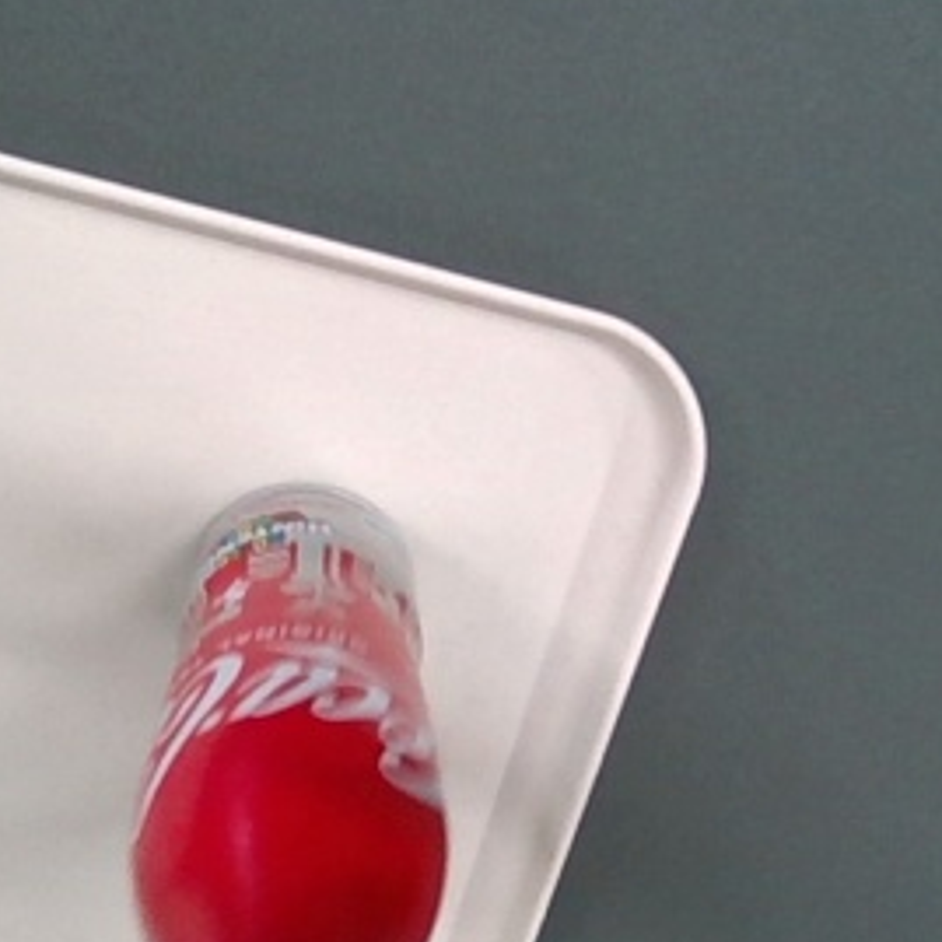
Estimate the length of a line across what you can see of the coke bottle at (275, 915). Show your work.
True span ≈ 4.0 cm
Edge pixels: (141, 915), (435, 915)
Span in pixels = 435 − 141 = 294 px
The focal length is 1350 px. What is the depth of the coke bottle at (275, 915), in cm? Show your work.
Distance = focal length × true span ÷ span in pixels = 1350 × 4.0 ÷ 294 = 18.4 cm
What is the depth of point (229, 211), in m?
0.286
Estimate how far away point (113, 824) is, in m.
0.333
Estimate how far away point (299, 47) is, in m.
0.275
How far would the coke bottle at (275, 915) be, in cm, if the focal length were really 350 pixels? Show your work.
Distance = focal length × true span ÷ span in pixels = 350 × 4.0 ÷ 294 = 4.8 cm
